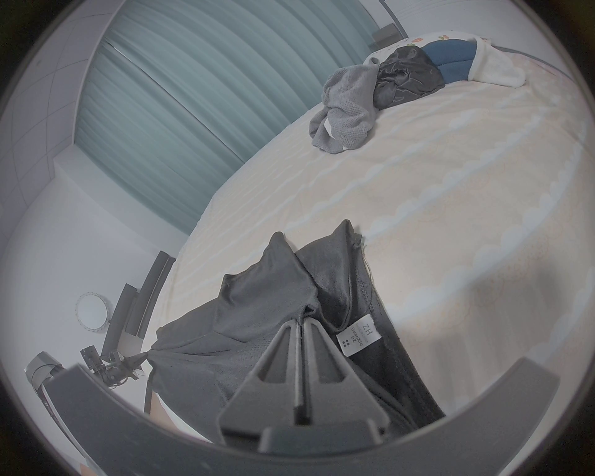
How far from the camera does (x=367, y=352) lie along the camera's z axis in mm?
90

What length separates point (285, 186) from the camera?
0.331 m

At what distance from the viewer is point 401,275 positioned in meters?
0.107

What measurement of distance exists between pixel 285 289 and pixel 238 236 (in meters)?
0.234

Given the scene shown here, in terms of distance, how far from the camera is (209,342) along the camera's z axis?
0.596 feet

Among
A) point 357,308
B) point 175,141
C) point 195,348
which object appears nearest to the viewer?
point 357,308

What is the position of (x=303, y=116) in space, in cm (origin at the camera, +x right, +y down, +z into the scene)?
(3.9, -74.8, 84.4)

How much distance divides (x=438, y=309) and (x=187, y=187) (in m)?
2.214

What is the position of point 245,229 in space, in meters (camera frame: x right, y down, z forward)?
(-0.115, -0.020, 0.346)

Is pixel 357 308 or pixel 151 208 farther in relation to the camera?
pixel 151 208

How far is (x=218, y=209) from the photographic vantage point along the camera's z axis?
0.731 meters

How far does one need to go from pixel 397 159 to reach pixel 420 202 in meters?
0.080

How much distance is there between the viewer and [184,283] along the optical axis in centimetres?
47.0

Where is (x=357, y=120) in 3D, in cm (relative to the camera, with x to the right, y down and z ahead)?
(9.7, -19.1, 21.6)

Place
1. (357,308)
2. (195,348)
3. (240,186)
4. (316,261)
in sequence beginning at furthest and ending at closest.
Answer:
(240,186) → (195,348) → (316,261) → (357,308)

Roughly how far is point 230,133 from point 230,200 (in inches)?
41.63

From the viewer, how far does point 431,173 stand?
0.128 m

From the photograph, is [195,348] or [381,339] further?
[195,348]

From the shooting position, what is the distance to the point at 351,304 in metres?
0.112

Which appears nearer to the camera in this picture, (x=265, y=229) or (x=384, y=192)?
(x=384, y=192)

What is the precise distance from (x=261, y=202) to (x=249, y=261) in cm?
17.2

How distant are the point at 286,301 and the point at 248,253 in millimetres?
154

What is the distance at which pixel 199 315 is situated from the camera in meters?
0.240
